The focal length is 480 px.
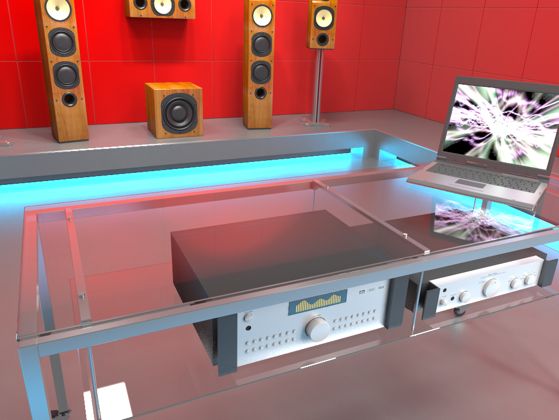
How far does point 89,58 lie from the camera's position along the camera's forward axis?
149 inches

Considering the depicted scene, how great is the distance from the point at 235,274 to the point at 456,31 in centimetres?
410

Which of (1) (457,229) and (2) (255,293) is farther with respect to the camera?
(1) (457,229)

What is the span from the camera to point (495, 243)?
110 centimetres

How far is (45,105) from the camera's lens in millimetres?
3757

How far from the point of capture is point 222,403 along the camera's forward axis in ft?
4.99

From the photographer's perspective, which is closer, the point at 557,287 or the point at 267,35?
the point at 557,287

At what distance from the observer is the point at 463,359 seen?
1759mm

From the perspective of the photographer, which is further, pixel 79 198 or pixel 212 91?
pixel 212 91

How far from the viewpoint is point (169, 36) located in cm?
396

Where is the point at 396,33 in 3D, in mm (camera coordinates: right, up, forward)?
(1168, 1764, 4852)

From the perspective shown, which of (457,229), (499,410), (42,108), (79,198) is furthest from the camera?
(42,108)

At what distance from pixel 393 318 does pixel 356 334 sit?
0.30 ft

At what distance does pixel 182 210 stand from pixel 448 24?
3.97 m

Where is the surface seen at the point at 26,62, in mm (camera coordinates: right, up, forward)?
(-1881, 1098, 3599)

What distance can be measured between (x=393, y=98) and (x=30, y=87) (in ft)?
11.2

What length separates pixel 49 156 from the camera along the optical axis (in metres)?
3.16

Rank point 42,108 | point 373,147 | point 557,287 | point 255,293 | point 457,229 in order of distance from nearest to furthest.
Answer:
point 255,293 → point 457,229 → point 557,287 → point 42,108 → point 373,147

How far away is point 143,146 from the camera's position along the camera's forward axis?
3.40 metres

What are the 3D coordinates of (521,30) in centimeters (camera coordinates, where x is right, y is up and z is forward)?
(184, 136, 368)

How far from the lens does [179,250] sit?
0.97 meters

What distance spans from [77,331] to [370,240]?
605 millimetres

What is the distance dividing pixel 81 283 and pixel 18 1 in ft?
11.2
